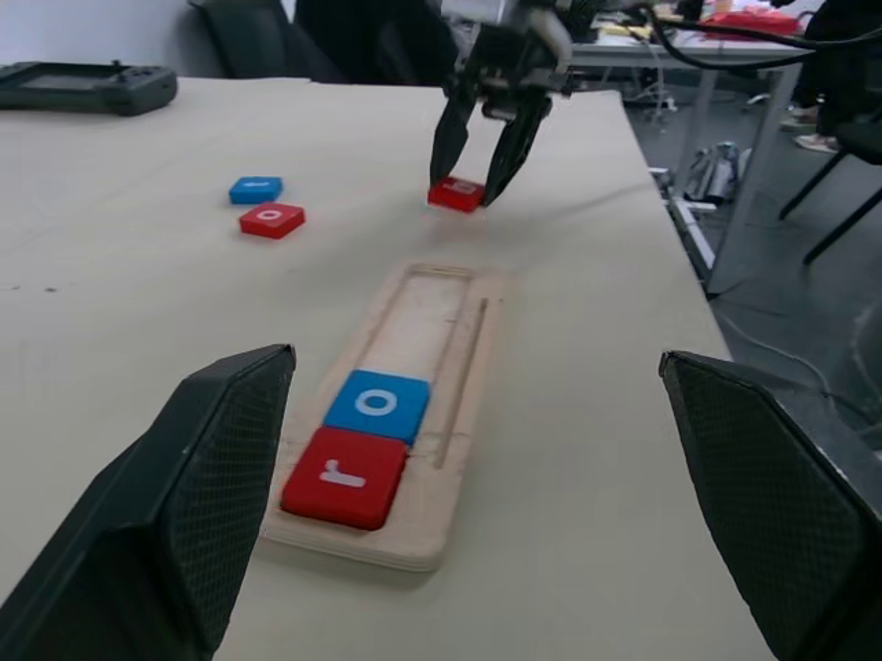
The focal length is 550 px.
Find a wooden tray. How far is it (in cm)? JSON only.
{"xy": [430, 324], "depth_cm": 25.7}
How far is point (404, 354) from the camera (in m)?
0.237
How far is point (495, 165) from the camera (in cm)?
33.2
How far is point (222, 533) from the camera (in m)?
0.070
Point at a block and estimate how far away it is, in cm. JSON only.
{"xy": [345, 478], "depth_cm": 17.0}
